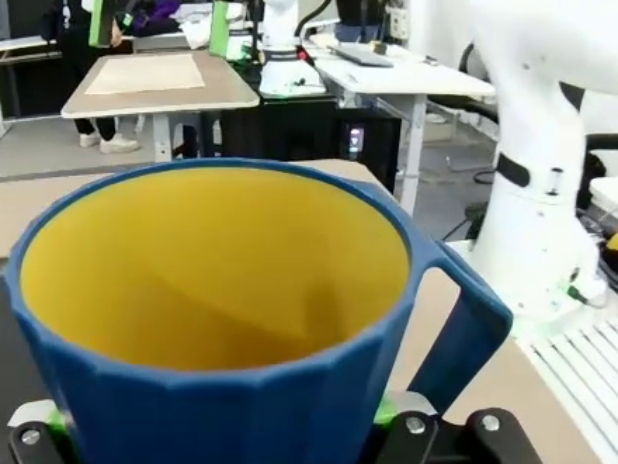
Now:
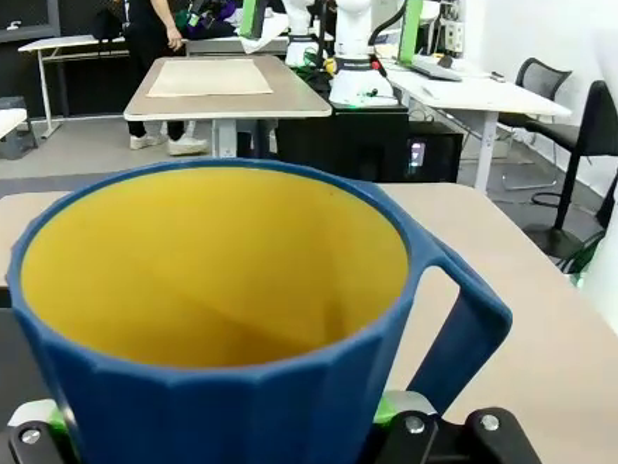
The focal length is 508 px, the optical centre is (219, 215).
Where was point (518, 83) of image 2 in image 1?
[461, 67]
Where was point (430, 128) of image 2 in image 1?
[367, 114]
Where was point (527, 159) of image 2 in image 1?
[474, 140]
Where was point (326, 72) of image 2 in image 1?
[259, 64]
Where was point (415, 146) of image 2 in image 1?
[353, 132]
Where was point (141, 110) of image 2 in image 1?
[78, 108]
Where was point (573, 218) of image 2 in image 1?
hidden
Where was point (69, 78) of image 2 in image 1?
[19, 79]
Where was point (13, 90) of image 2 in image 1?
out of view
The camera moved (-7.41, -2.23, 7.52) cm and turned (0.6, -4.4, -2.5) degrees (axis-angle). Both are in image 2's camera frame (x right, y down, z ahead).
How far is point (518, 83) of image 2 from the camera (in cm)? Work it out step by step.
In image 1: (461, 67)
Lens distortion: too large to triangulate
Depth: about 339.5 cm
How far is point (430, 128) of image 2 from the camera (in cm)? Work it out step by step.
In image 1: (367, 114)
Lens distortion: too large to triangulate
Depth: about 236.2 cm
